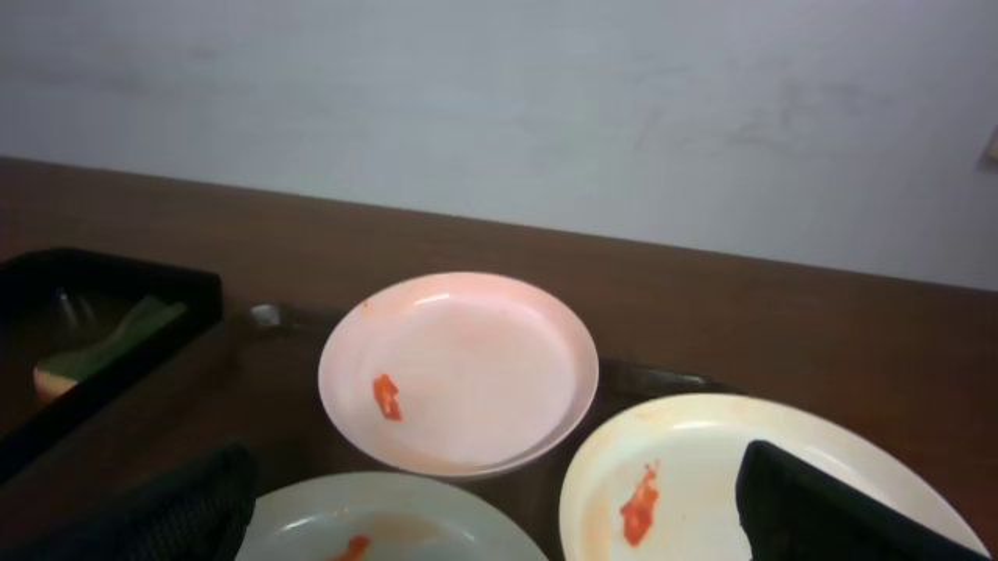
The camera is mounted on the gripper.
Input: Which way should I slide the crop box to centre the round white plate at (688,433), right or left?
Output: Right.
Input: Suppose someone pokes the wet tray at (234,391) so it slides right in the picture; does it go toward the centre or away from the centre of the frame?
Output: Toward the centre.
Input: In a left-to-right mirrored copy of this picture, which half holds the part of the round white plate at (688,433): right or left?
Output: Left.
